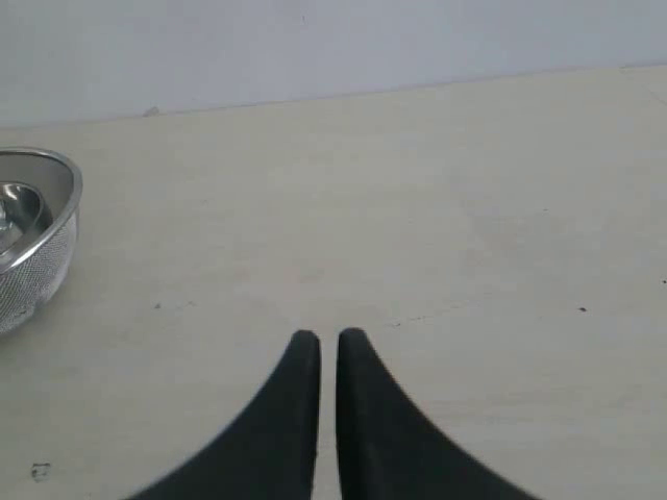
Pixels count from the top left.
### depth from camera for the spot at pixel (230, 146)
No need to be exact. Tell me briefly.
The distance between the lens and the spot at pixel (230, 146) is 60 centimeters.

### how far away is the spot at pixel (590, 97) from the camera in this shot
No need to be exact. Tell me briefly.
The spot at pixel (590, 97) appears at a camera distance of 62 centimeters.

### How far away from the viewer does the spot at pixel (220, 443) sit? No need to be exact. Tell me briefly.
The spot at pixel (220, 443) is at a depth of 7 centimeters.

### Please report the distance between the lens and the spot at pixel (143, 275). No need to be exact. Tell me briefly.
The spot at pixel (143, 275) appears at a camera distance of 42 centimeters.

